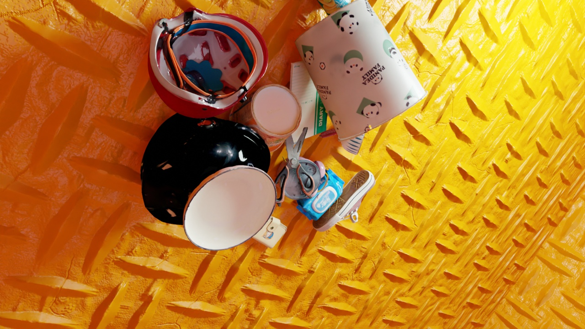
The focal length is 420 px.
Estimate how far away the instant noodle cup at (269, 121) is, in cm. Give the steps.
Endpoints: (291, 91), (254, 130)
Actual span ≈ 12.2 cm
Span in pixels = √((291 - 254)² + (130 - 91)²) = 54 px
Depth = focal length × actual span / span in pixels = 420 × 12.2 / 54 = 94.9 cm
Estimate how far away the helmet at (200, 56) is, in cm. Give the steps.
Endpoints: (148, 62), (268, 62)
Actual span ≈ 24.0 cm
Span in pixels = 268 - 148 = 120 px
Depth = focal length × actual span / span in pixels = 420 × 24.0 / 120 = 84.0 cm
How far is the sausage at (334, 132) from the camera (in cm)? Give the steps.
Endpoints: (320, 134), (372, 127)
Actual span ≈ 13.9 cm
Span in pixels = √((372 - 320)² + (134 - 127)²) = 52 px
Depth = focal length × actual span / span in pixels = 420 × 13.9 / 52 = 112.3 cm
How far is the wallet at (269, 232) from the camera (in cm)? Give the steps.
Endpoints: (279, 219), (259, 242)
Actual span ≈ 8.7 cm
Span in pixels = √((279 - 259)² + (242 - 219)²) = 30 px
Depth = focal length × actual span / span in pixels = 420 × 8.7 / 30 = 121.8 cm
